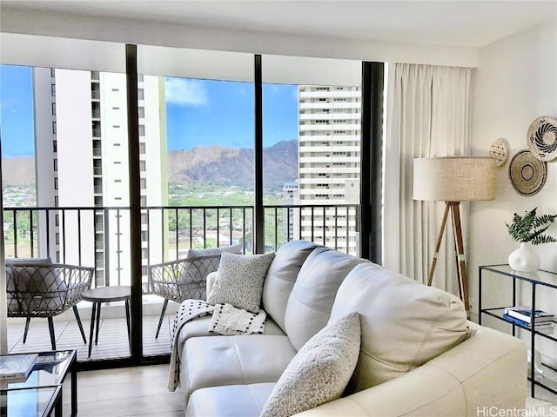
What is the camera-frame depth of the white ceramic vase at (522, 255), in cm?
293.2
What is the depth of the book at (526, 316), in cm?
285.2
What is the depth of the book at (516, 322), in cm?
279.1
